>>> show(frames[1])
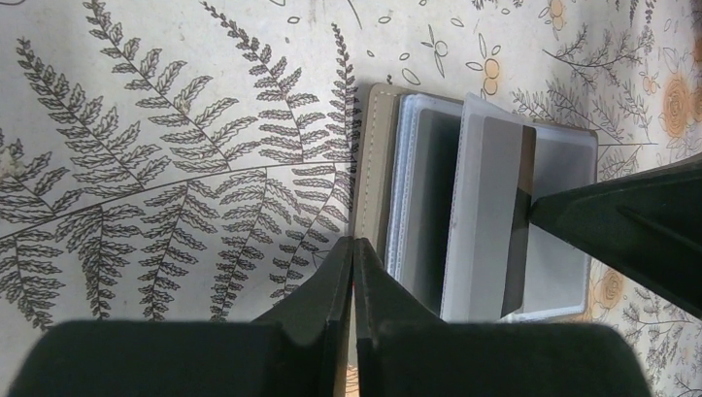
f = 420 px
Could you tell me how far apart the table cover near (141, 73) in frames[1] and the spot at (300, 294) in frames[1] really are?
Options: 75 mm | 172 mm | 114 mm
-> 75 mm
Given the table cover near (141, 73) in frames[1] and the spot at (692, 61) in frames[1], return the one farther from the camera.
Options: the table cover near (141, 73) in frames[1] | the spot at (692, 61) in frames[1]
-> the spot at (692, 61) in frames[1]
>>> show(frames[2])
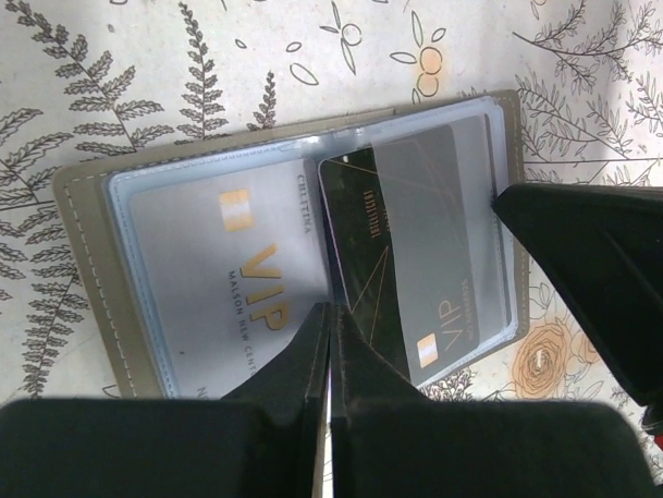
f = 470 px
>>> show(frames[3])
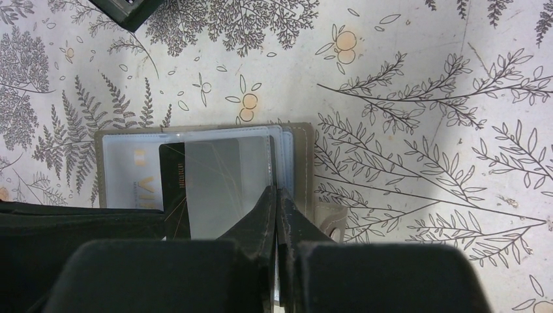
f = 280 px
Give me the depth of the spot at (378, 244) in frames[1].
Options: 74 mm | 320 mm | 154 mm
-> 154 mm
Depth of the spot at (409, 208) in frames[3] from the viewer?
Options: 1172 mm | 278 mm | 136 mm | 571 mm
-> 136 mm
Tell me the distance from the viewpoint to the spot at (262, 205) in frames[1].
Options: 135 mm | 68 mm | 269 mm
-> 135 mm
